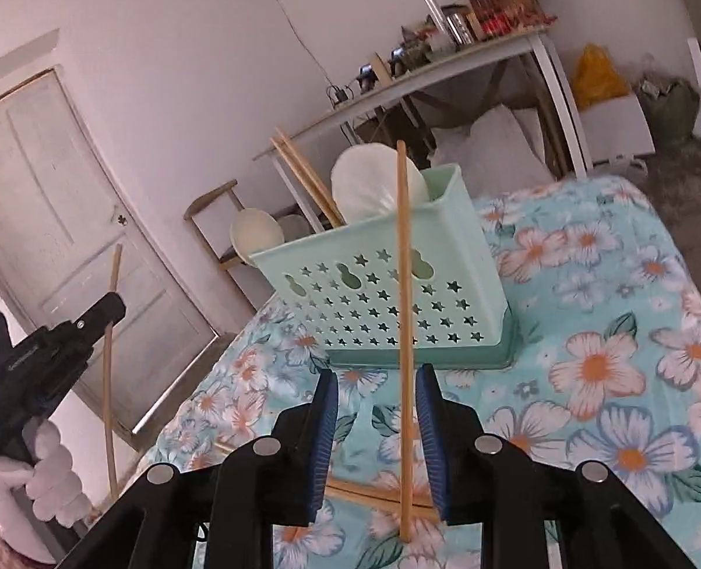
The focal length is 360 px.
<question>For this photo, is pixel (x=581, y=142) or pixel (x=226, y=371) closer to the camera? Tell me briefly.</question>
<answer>Checking pixel (x=581, y=142) against pixel (x=226, y=371), the one with less depth is pixel (x=226, y=371).</answer>
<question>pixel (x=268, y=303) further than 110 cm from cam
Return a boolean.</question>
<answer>False</answer>
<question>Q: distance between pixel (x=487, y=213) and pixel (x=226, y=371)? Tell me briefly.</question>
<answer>The vector from pixel (x=487, y=213) to pixel (x=226, y=371) has a length of 37.1 cm.</answer>
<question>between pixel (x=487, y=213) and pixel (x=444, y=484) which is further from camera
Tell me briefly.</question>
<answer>Comparing pixel (x=444, y=484) and pixel (x=487, y=213), the more distant object is pixel (x=487, y=213).</answer>
